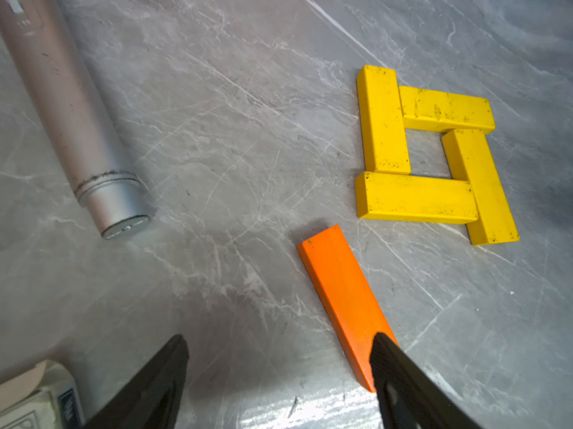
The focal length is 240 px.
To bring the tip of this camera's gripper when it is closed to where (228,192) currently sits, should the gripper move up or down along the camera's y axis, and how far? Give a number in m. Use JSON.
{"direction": "up", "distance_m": 0.063}

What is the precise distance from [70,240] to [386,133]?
223mm

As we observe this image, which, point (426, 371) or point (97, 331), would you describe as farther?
point (426, 371)

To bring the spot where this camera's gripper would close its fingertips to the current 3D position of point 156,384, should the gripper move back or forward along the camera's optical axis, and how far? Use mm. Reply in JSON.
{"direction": "back", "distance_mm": 26}

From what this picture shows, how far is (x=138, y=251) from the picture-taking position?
0.476 ft

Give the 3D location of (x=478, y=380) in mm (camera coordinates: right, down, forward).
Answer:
(131, 106, 169)

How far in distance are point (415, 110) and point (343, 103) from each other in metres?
0.058

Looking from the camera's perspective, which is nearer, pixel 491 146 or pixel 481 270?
pixel 481 270

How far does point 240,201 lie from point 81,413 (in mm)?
132

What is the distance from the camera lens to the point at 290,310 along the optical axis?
0.155 m

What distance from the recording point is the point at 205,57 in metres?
0.189

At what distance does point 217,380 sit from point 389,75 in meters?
0.243

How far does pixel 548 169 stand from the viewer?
234mm

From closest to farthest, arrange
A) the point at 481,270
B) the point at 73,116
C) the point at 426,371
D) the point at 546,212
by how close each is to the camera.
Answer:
1. the point at 73,116
2. the point at 426,371
3. the point at 481,270
4. the point at 546,212

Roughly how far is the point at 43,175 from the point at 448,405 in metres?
0.219

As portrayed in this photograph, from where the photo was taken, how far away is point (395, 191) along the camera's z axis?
0.175 metres

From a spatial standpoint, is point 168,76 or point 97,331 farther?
point 168,76

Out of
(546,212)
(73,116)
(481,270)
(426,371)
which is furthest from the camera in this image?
(546,212)

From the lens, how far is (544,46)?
0.935 ft

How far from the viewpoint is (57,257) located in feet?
0.445

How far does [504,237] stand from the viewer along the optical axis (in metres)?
0.186

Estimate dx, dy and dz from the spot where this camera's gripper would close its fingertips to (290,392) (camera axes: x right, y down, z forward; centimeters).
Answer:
(0.5, 5.0, 4.8)

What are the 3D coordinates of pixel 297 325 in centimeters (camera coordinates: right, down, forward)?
(0.6, 6.6, 15.4)

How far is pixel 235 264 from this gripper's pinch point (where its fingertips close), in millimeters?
69

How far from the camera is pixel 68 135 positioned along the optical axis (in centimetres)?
12.4

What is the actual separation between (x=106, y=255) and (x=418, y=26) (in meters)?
0.337

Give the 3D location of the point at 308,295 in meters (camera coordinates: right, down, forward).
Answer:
(0.014, 0.050, 0.160)
